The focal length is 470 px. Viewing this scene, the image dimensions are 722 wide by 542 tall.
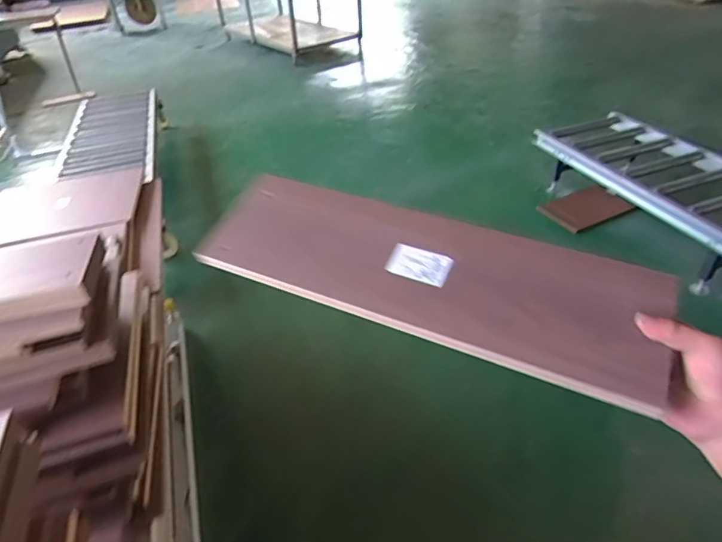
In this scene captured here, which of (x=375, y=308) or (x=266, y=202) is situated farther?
(x=266, y=202)

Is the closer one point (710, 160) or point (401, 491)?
point (401, 491)

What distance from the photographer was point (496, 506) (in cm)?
145.5

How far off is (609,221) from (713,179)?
1.539 ft

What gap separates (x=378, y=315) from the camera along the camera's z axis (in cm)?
49.1

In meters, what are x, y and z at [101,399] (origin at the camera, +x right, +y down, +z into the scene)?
(-0.449, 0.223, 0.818)

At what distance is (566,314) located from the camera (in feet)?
1.522

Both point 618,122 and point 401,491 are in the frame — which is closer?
point 401,491

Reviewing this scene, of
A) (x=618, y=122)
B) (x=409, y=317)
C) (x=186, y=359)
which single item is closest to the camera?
(x=409, y=317)

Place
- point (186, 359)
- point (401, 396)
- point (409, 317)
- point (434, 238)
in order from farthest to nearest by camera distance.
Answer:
point (186, 359) → point (401, 396) → point (434, 238) → point (409, 317)

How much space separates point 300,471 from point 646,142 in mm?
2149

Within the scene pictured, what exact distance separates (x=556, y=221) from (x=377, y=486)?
1.507 m

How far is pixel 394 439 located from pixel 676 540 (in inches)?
31.41

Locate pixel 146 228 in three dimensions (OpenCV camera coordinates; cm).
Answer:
(-75.5, -14.8, 166.4)

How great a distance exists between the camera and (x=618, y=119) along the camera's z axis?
91.03 inches

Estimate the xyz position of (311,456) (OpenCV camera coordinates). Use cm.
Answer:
(-16.4, 61.6, 156.7)

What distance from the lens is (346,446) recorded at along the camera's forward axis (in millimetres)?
1595

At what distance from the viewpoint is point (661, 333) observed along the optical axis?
0.426 metres

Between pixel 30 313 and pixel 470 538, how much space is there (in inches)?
52.62

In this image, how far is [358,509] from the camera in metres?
1.495

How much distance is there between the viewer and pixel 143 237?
162.8cm

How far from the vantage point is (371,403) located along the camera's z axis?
5.556ft

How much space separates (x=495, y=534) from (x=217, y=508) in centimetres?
84.6
